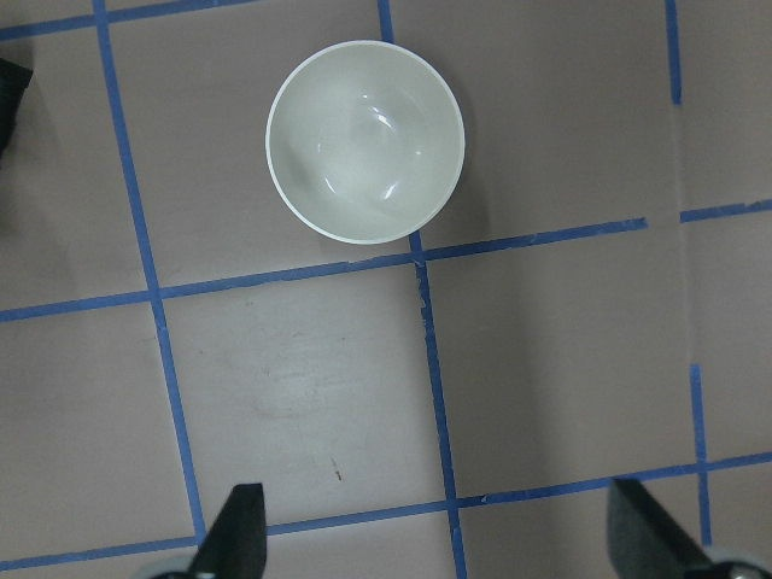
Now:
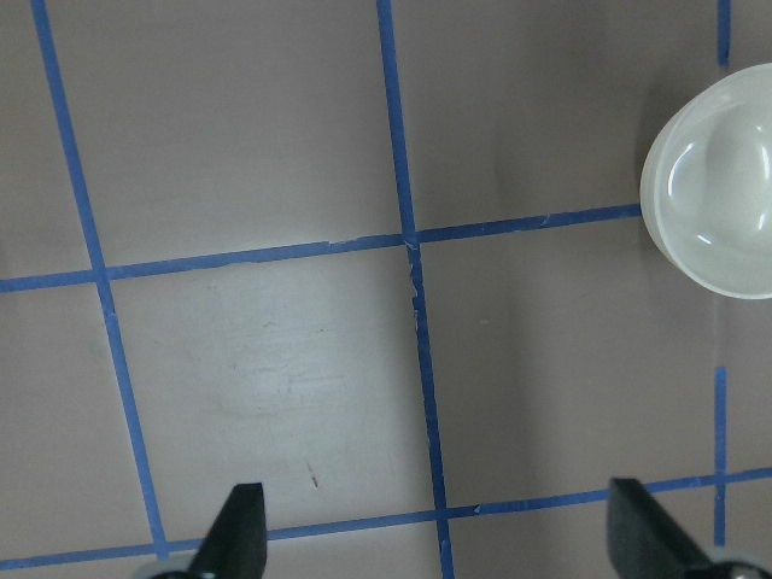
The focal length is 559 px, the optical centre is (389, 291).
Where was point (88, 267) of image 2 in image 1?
[145, 288]
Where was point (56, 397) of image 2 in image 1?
[114, 407]
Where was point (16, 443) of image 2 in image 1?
[78, 450]
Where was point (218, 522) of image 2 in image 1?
on the gripper
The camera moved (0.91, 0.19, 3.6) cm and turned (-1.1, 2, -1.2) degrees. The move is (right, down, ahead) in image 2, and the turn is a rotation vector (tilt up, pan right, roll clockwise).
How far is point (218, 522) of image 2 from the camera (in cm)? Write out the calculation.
Same point in image 1: it moves with the camera, so can't triangulate
Estimated depth ~ 12.4 cm
